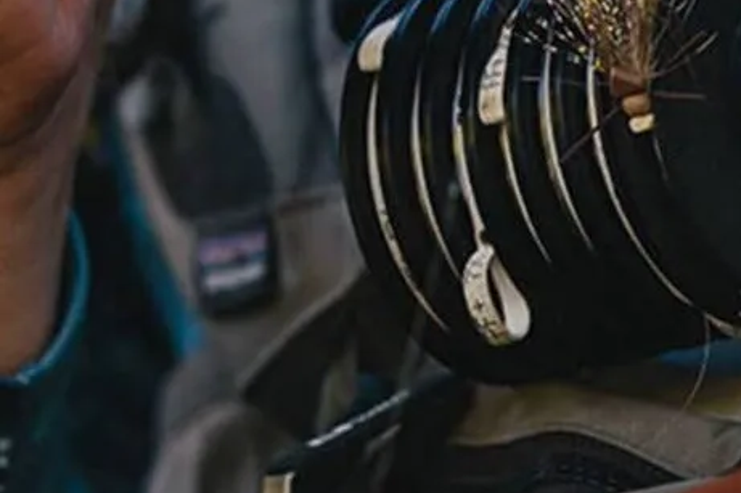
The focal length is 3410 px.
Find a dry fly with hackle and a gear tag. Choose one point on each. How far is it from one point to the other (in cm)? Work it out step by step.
Dry fly with hackle: at (618, 32), depth ~ 59.2 cm
Gear tag: at (237, 267), depth ~ 84.5 cm
Offset in the image plane ~ 10.6 cm
Depth offset = 84.5 - 59.2 = 25.3 cm
Total distance = sqrt(offset in the image plane**2 + depth offset**2) = sqrt(10.6**2 + 25.3**2) = 27.4 cm
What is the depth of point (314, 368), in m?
0.769
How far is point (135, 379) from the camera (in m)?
0.886
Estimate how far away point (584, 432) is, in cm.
65.7
